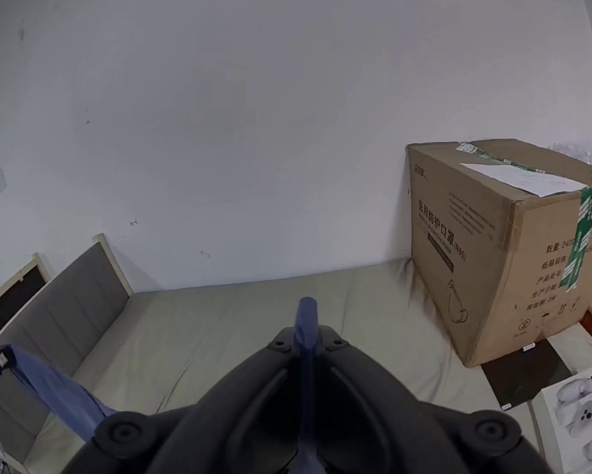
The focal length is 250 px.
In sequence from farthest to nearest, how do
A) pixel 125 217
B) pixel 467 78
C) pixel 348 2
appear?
pixel 125 217
pixel 467 78
pixel 348 2

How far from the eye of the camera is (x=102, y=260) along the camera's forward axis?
1085 millimetres

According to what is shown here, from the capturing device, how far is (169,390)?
2.211 feet

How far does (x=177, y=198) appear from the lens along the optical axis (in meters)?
1.018

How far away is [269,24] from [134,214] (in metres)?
1.008

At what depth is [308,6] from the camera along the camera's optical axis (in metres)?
0.639

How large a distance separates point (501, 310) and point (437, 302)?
0.349 m

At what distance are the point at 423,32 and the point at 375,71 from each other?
0.844ft

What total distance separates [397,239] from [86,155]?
1536mm

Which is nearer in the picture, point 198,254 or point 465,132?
point 465,132

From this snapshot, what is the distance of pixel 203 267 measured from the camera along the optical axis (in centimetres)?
117.3

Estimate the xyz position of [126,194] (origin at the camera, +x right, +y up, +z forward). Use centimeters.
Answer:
(-79.9, 19.2, 102.0)

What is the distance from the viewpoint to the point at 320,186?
0.958 metres

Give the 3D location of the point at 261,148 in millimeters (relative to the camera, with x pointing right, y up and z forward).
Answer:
(-131, 327, 905)

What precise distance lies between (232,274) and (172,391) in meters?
0.611

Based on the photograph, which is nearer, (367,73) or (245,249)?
(367,73)

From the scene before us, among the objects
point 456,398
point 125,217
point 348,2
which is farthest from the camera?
point 125,217

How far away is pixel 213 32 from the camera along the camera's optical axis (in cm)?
69.9

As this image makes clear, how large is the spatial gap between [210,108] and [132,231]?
2.382 ft

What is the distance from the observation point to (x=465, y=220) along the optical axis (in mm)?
536

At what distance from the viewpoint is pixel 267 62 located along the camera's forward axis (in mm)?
752

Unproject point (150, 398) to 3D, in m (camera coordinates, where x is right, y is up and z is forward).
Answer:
(-0.484, -0.538, 0.648)

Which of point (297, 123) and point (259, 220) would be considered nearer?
point (297, 123)
